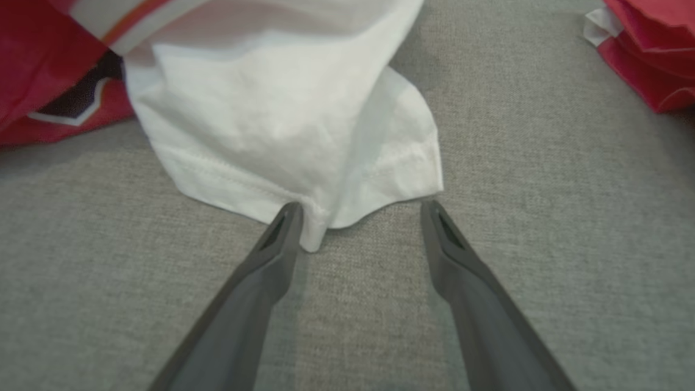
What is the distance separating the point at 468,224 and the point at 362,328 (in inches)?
1.99

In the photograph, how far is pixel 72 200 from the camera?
115 millimetres

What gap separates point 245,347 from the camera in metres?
0.067

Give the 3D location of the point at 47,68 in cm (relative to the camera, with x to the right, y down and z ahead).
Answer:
(-11.1, -4.7, 10.5)

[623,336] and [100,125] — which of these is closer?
[623,336]

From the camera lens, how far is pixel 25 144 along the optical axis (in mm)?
130

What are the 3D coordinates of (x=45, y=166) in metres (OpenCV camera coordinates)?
(-0.129, -0.012, 0.124)

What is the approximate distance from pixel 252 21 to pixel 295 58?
1.7cm

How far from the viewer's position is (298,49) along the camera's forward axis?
9.1cm

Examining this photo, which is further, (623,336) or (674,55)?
(674,55)

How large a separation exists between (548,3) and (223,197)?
0.234 meters

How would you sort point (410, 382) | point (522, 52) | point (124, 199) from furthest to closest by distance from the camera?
point (522, 52) > point (124, 199) > point (410, 382)

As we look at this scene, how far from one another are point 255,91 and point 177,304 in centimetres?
7.2

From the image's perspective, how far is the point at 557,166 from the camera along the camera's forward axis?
0.118m

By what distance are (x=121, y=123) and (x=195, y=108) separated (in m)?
0.067

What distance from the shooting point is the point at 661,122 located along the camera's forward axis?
13.1 centimetres

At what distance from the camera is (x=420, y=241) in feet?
0.339

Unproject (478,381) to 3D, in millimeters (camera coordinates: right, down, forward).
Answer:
(29, 42, 67)

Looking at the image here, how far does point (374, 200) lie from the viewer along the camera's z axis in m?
0.108

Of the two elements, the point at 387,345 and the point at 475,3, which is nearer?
the point at 387,345

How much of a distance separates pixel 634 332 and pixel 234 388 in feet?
0.375

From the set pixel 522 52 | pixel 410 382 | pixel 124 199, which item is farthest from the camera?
pixel 522 52

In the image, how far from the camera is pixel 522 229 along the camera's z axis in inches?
4.13
